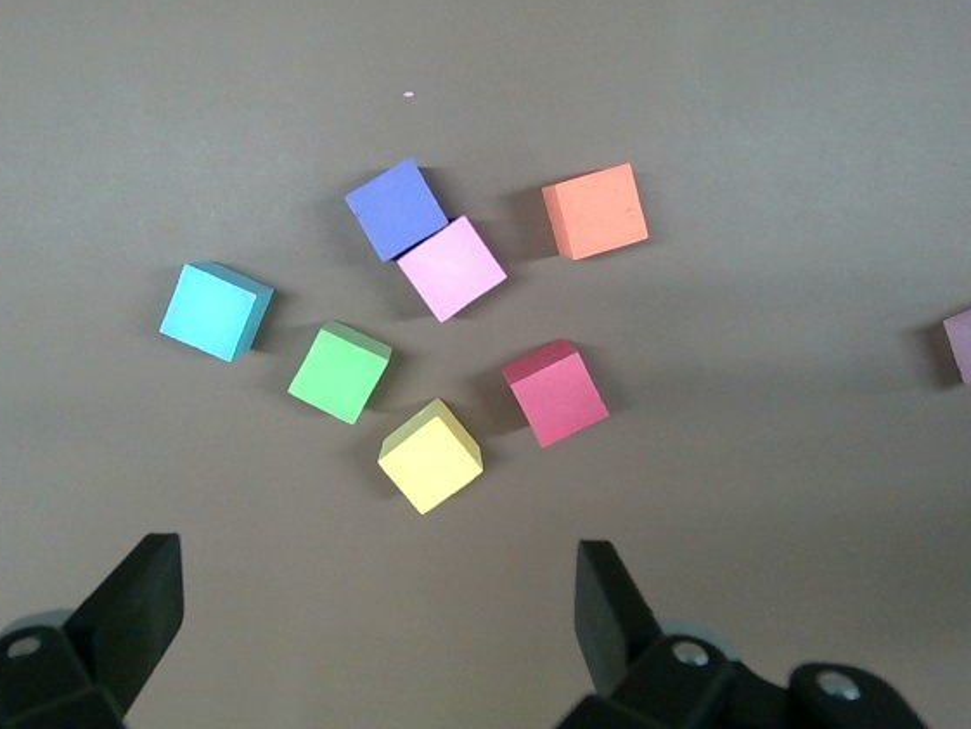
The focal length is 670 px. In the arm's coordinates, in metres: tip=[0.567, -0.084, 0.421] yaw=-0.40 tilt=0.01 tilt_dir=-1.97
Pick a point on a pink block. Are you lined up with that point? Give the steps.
Pink block: at (549, 381)
Spot straight below the gripper: (411, 343)
Offset right in the picture ≈ 0.111 m
Offset up in the picture ≈ -0.026 m
Picture right, in the arm's axes = (cos(yaw), sin(yaw)) = (cos(-0.40), sin(-0.40)) = (0.921, -0.389)
Picture up, in the arm's axes = (-sin(yaw), cos(yaw)) = (0.389, 0.921)
Move = offset right · picture right + offset up · picture up = 0.111 · (0.921, -0.389) + (-0.026) · (0.389, 0.921) = (0.092, -0.067) m
Target = tip + move = (0.567, -0.084) + (0.092, -0.067) = (0.659, -0.151) m
Length of the move = √(0.092² + (-0.067)²) = 0.114 m
Lined up (within 0.02 m)? 0.114 ≥ 0.02, so no
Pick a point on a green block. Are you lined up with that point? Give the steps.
Green block: at (341, 369)
Spot straight below the gripper: (411, 343)
Offset right in the picture ≈ -0.055 m
Offset up in the picture ≈ -0.012 m
Picture right, in the arm's axes = (cos(yaw), sin(yaw)) = (cos(-0.40), sin(-0.40)) = (0.921, -0.389)
Picture up, in the arm's axes = (-sin(yaw), cos(yaw)) = (0.389, 0.921)
Move = offset right · picture right + offset up · picture up = -0.055 · (0.921, -0.389) + (-0.012) · (0.389, 0.921) = (-0.055, 0.010) m
Target = tip + move = (0.567, -0.084) + (-0.055, 0.010) = (0.512, -0.074) m
Length of the move = √((-0.055)² + 0.010²) = 0.056 m
Lined up (within 0.02 m)? 0.056 ≥ 0.02, so no
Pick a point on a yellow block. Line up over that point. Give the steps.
Yellow block: at (430, 456)
Spot straight below the gripper: (411, 343)
Offset right in the picture ≈ 0.014 m
Offset up in the picture ≈ -0.085 m
Picture right, in the arm's axes = (cos(yaw), sin(yaw)) = (cos(-0.40), sin(-0.40)) = (0.921, -0.389)
Picture up, in the arm's axes = (-sin(yaw), cos(yaw)) = (0.389, 0.921)
Move = offset right · picture right + offset up · picture up = 0.014 · (0.921, -0.389) + (-0.085) · (0.389, 0.921) = (-0.020, -0.084) m
Target = tip + move = (0.567, -0.084) + (-0.020, -0.084) = (0.547, -0.168) m
Length of the move = √((-0.020)² + (-0.084)²) = 0.086 m
Lined up before the move (within 0.02 m)? 0.086 ≥ 0.02, so no
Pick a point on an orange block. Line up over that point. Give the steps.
Orange block: at (596, 210)
Spot straight below the gripper: (411, 343)
Offset right in the picture ≈ 0.146 m
Offset up in the picture ≈ 0.109 m
Picture right, in the arm's axes = (cos(yaw), sin(yaw)) = (cos(-0.40), sin(-0.40)) = (0.921, -0.389)
Picture up, in the arm's axes = (-sin(yaw), cos(yaw)) = (0.389, 0.921)
Move = offset right · picture right + offset up · picture up = 0.146 · (0.921, -0.389) + 0.109 · (0.389, 0.921) = (0.177, 0.044) m
Target = tip + move = (0.567, -0.084) + (0.177, 0.044) = (0.744, -0.040) m
Length of the move = √(0.177² + 0.044²) = 0.182 m
Lined up before the move (within 0.02 m)? 0.182 ≥ 0.02, so no
